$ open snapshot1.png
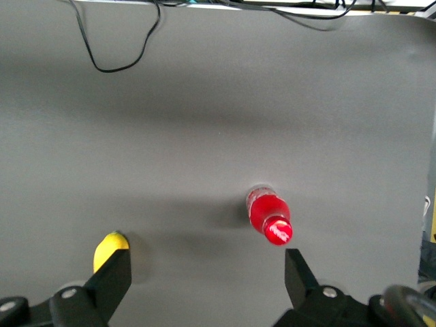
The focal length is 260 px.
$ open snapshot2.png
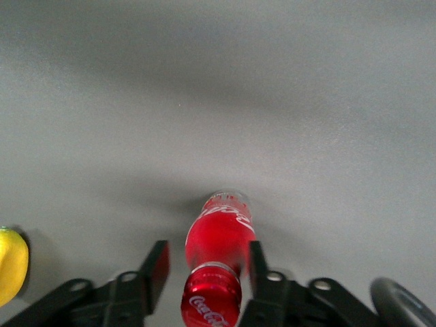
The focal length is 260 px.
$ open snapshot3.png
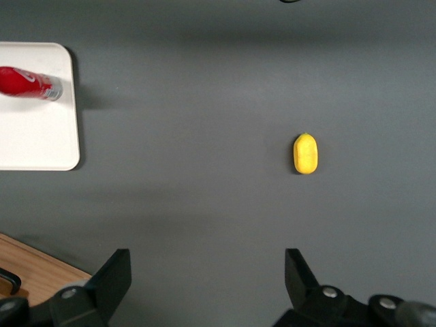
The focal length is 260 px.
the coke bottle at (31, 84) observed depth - 0.462 m.
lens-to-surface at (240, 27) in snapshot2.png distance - 0.281 m.
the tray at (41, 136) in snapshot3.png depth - 0.566 m.
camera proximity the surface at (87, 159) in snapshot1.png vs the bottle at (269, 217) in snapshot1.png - The bottle at (269, 217) in snapshot1.png.
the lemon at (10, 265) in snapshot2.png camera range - 0.274 m.
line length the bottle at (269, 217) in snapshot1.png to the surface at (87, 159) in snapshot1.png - 0.332 m.
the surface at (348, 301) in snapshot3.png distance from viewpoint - 0.095 m.
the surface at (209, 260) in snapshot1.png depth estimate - 0.438 m.
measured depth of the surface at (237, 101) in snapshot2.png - 0.285 m.
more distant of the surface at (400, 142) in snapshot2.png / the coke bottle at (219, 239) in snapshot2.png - The surface at (400, 142) in snapshot2.png.
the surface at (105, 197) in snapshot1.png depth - 0.442 m.
